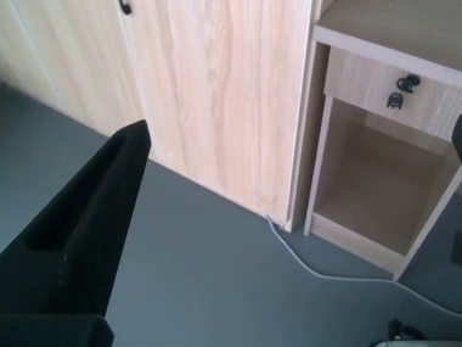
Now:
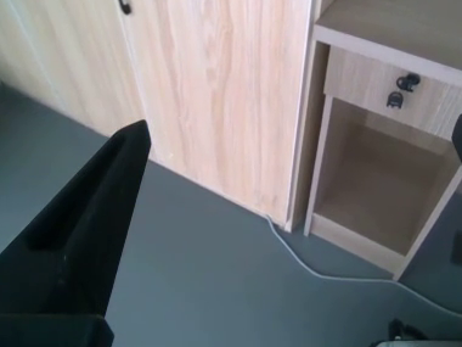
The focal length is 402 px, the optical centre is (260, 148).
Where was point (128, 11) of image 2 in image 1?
[128, 11]
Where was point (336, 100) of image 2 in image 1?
[336, 101]
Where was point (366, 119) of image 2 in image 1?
[366, 120]
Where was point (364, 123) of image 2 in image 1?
[364, 123]
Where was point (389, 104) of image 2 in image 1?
[389, 104]
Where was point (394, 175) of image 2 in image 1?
[394, 176]
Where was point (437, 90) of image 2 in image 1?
[437, 91]
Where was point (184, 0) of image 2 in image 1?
[184, 1]
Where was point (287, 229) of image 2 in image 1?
[287, 229]
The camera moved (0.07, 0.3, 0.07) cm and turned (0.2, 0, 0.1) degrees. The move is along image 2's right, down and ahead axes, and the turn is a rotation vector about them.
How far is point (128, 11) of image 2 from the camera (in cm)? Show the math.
Match in image 1: (128, 11)
Lens distortion: small
Without the rotation = (128, 11) rotated by (-0.2, 0, -0.1) degrees = (128, 13)
Parallax in y = 13 - 11 = 2 px, too small to triangulate
Depth: about 75.2 cm
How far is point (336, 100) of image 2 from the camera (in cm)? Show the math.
Match in image 1: (336, 101)
Lens distortion: small
Without the rotation = (336, 101) rotated by (-0.2, 0, -0.1) degrees = (336, 102)
Parallax in y = 102 - 100 = 2 px, too small to triangulate
Depth: about 71.7 cm
